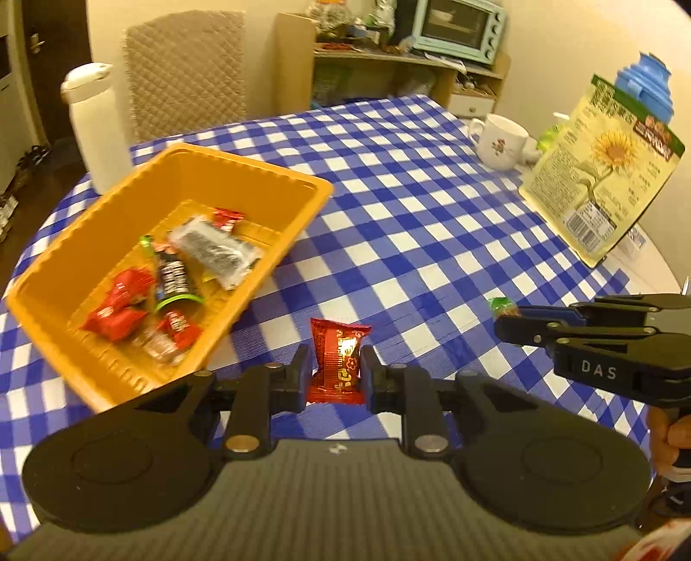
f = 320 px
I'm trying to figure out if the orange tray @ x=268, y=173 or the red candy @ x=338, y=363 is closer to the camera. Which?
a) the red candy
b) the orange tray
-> a) the red candy
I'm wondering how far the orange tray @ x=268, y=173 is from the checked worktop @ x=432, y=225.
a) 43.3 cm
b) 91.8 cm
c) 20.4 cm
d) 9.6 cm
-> c) 20.4 cm
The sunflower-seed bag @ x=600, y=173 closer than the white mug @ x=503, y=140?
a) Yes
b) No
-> a) Yes
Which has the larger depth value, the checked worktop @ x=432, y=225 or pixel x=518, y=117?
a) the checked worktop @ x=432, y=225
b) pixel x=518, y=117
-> b) pixel x=518, y=117
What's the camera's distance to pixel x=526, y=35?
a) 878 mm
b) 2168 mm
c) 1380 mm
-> a) 878 mm
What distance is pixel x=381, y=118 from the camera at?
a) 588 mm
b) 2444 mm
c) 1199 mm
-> a) 588 mm
